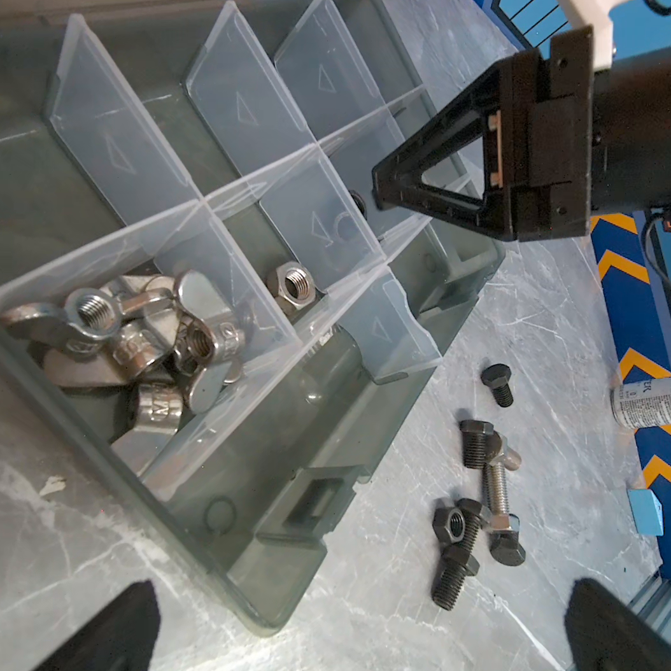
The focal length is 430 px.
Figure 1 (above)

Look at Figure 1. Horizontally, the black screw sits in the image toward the right.
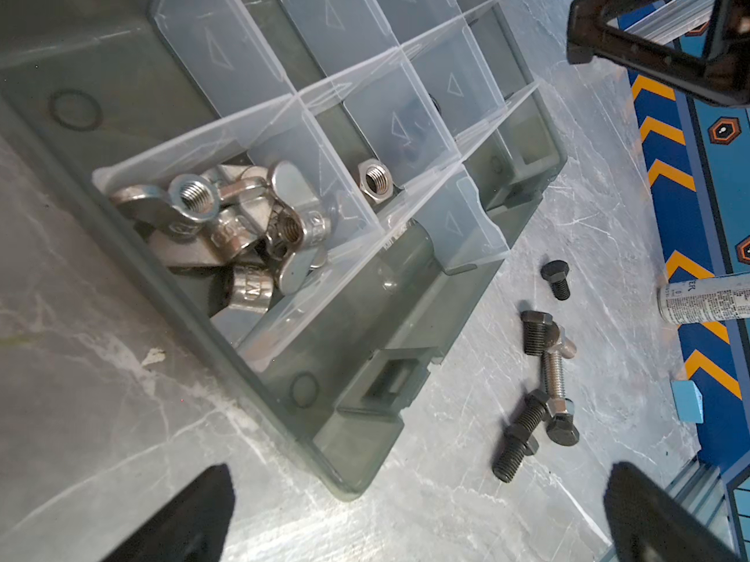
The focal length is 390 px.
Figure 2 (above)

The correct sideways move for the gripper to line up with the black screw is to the right.
